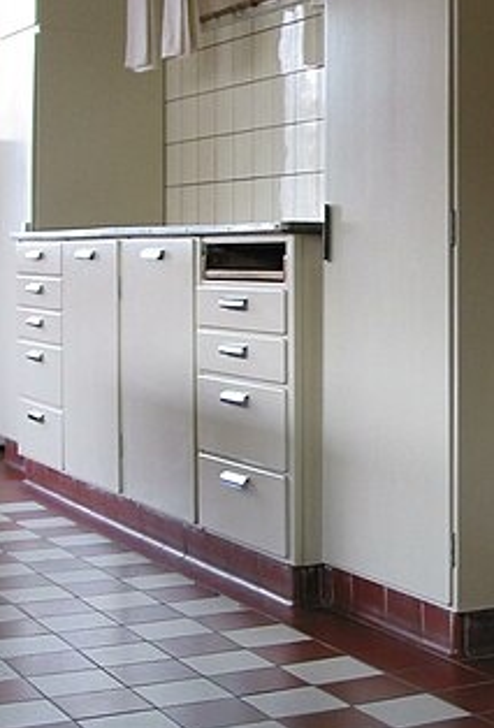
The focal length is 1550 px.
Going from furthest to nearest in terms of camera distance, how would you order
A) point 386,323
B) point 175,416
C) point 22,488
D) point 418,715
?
point 22,488
point 175,416
point 386,323
point 418,715

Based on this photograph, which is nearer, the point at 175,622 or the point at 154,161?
the point at 175,622

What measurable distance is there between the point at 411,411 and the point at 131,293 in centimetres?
150

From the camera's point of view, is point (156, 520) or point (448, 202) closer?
point (448, 202)

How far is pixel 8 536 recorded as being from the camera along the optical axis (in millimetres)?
4882

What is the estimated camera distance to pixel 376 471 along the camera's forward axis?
3.68 metres

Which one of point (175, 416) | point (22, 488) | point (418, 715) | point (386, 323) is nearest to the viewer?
point (418, 715)

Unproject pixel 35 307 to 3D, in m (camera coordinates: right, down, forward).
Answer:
(-0.77, -0.21, 5.71)

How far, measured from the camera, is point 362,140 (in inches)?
145

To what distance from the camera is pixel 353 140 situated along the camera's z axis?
12.2ft

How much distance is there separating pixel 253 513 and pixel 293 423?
0.31m

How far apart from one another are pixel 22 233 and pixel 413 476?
2.79 m

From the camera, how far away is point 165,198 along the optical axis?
6.14 m

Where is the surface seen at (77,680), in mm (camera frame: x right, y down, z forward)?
(-351, 657, 3311)

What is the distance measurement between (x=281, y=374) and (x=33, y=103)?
247cm

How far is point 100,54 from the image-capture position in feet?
19.9

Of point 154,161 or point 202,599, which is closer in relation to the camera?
point 202,599

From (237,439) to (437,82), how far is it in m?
1.19

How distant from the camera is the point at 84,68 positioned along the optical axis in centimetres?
603

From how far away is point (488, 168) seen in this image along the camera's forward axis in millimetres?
3397

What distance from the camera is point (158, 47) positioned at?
5.79m

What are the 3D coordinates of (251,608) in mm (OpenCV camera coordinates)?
(13, 611, 3945)

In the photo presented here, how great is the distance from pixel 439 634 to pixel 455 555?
0.20m
